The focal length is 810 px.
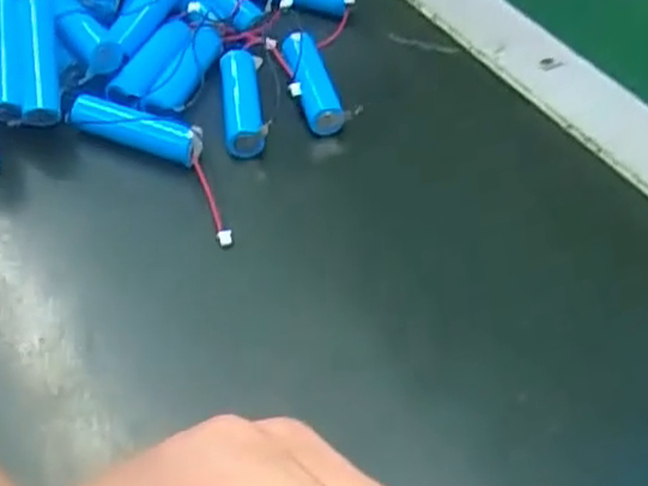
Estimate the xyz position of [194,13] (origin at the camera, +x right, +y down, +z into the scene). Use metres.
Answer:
(-0.052, -0.092, 0.326)

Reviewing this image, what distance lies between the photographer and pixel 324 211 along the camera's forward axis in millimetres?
330

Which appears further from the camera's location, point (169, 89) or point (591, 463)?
point (169, 89)

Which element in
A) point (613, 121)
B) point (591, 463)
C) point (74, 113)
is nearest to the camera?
point (591, 463)

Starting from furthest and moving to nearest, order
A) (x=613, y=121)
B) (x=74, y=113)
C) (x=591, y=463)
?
1. (x=613, y=121)
2. (x=74, y=113)
3. (x=591, y=463)

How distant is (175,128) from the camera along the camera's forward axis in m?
0.295

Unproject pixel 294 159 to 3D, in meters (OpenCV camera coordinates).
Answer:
(-0.012, -0.033, 0.326)

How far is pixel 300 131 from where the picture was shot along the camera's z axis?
1.042 ft

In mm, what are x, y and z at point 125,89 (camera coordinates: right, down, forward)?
(-77, -60, 313)

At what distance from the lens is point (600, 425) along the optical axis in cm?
24.9

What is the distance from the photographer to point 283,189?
0.330m

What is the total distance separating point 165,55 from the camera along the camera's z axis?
0.327 meters

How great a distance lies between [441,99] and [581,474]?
0.535 ft

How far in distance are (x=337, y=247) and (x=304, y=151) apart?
0.041 m

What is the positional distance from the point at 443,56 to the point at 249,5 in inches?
3.42

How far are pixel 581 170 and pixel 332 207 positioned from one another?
10.0cm

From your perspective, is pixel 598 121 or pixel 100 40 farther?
pixel 598 121

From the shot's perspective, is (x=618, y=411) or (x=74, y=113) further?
(x=74, y=113)

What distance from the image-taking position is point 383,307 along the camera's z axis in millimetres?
334

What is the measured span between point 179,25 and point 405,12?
0.115m

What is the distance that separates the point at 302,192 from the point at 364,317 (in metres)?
0.057

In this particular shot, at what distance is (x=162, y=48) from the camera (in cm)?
32.9

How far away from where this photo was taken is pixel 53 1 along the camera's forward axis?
1.043 ft
